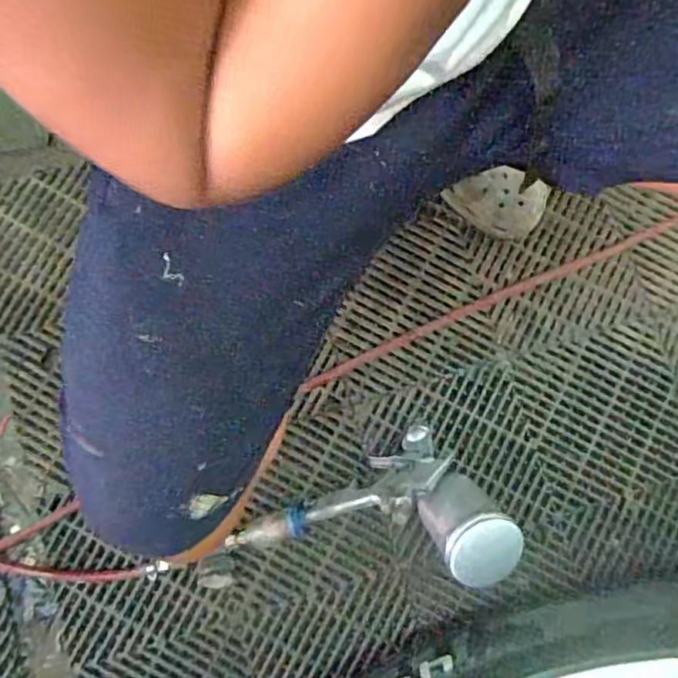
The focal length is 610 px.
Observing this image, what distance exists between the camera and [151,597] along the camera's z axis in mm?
728

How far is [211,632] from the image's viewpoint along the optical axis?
72.2cm

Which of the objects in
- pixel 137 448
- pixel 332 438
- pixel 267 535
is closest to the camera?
pixel 137 448

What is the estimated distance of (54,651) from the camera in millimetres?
717

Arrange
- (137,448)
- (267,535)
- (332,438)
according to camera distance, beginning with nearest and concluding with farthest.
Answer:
(137,448) < (267,535) < (332,438)

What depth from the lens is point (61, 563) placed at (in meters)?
0.734

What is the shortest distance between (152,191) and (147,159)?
0.025 metres

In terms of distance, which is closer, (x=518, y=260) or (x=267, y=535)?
(x=267, y=535)

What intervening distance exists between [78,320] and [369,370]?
0.405m

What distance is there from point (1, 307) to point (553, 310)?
711 mm

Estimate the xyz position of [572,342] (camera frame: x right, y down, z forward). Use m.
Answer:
(0.301, 0.004, 0.792)

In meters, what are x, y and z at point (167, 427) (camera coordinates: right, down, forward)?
(-0.122, 0.063, 0.437)

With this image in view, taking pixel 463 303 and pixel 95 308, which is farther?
pixel 463 303

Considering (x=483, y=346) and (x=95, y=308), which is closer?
(x=95, y=308)

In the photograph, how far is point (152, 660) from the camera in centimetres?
71.9

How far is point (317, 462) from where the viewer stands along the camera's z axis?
0.760 m

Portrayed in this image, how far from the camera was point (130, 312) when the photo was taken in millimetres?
429

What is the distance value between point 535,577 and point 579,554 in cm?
6.1

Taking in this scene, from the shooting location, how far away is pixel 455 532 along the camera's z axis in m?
0.613

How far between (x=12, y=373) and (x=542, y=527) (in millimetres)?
688

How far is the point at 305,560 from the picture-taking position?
29.17 inches

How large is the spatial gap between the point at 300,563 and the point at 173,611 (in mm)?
158

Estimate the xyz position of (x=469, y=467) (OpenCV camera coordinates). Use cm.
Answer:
(16.2, 15.9, 76.1)
